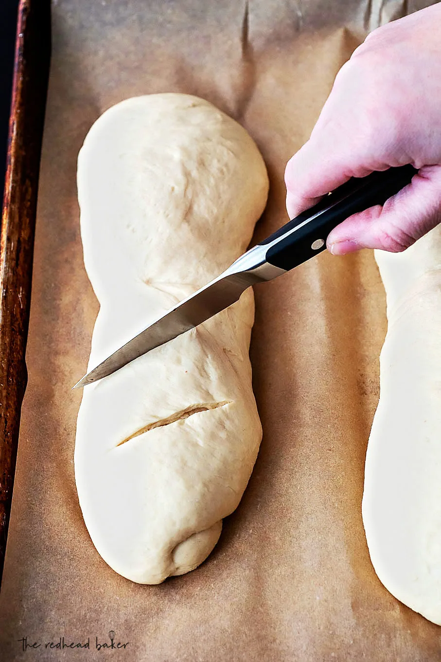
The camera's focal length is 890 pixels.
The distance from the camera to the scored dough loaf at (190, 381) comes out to forty-eight centimetres.
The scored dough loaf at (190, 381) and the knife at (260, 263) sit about eight centimetres from each other.
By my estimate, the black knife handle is forty-three centimetres from the camera.
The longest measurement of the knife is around twenty centimetres.
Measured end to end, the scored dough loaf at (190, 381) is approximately twenty-eight centimetres.
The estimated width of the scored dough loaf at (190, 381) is nine centimetres.
